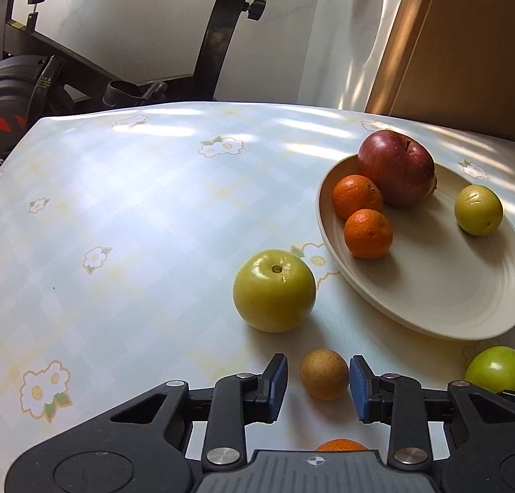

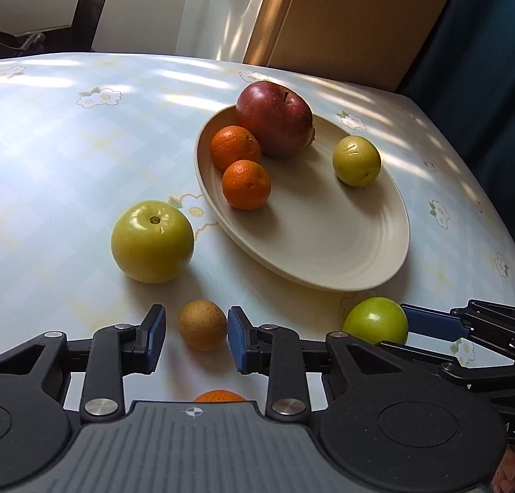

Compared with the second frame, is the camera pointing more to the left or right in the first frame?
left
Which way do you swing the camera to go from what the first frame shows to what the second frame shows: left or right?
right
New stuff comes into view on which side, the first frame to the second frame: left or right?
right
